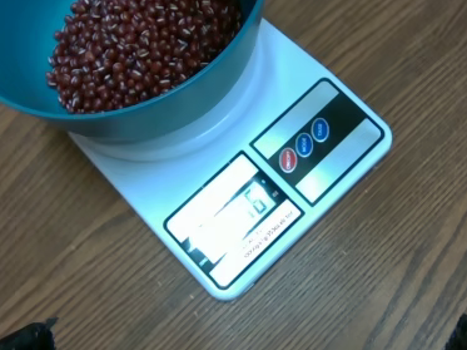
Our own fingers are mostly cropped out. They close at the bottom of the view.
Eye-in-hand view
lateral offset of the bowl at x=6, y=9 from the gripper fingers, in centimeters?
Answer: left: 14.5
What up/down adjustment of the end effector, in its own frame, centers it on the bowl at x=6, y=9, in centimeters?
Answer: up: 7.0
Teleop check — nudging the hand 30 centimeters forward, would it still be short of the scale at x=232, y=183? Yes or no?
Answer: No.
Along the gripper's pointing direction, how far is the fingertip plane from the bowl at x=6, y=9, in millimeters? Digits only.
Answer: 188
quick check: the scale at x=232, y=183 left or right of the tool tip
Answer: left
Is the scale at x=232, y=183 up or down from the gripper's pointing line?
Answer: down
